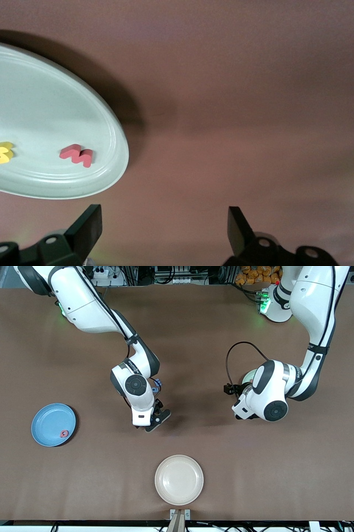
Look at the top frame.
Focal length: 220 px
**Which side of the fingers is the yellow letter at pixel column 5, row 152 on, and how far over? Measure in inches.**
6.9 in to the left

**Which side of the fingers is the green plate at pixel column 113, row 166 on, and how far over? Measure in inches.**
2.6 in to the left

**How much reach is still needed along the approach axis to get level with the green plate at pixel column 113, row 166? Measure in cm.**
8.4 cm

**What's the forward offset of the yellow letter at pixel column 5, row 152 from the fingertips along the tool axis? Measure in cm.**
6.7 cm

